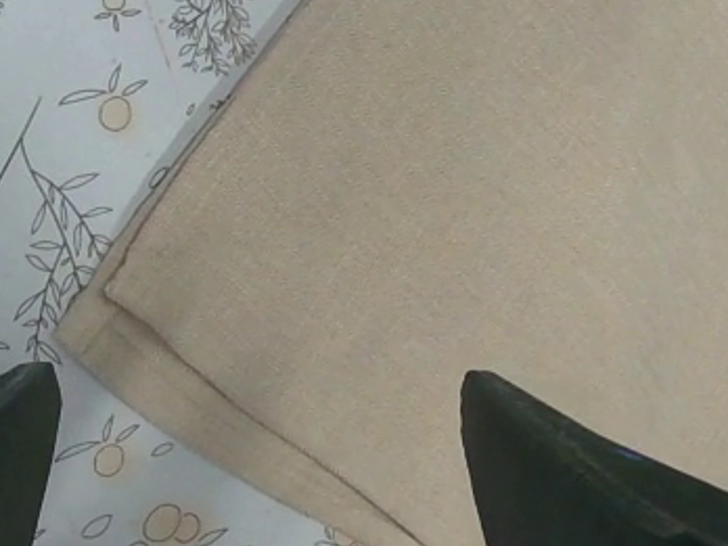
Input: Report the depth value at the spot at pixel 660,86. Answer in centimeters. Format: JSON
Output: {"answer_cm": 30.1}
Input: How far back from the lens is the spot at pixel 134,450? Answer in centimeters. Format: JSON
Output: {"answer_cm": 20.9}
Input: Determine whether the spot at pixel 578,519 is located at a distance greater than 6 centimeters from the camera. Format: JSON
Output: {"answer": true}
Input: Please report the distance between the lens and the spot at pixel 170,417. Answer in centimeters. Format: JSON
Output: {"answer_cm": 21.1}
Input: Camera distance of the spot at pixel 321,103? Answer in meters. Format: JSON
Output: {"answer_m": 0.228}
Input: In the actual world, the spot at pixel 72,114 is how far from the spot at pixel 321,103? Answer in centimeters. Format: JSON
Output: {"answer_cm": 6.9}
